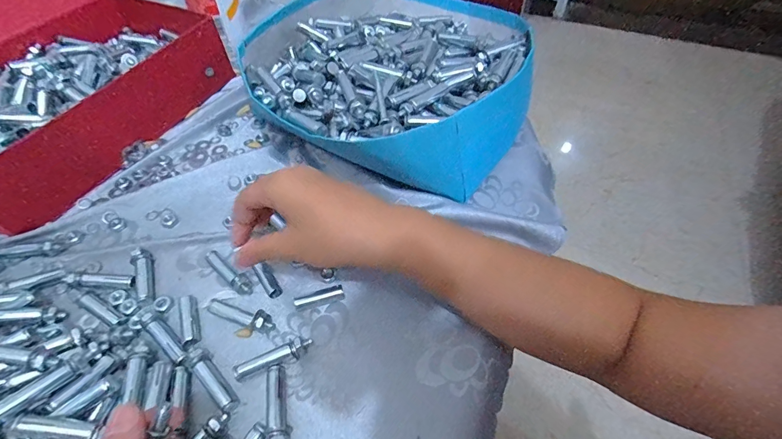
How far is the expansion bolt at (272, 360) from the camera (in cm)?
27.6
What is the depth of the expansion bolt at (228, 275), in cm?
32.3
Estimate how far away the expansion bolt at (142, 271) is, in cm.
31.8
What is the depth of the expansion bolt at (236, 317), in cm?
29.9
